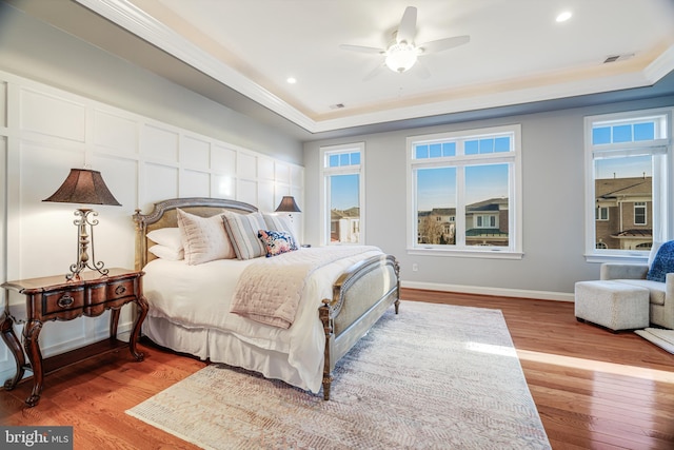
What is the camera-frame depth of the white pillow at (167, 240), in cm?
290.6
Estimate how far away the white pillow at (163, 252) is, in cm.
286.9
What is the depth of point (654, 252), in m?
3.489
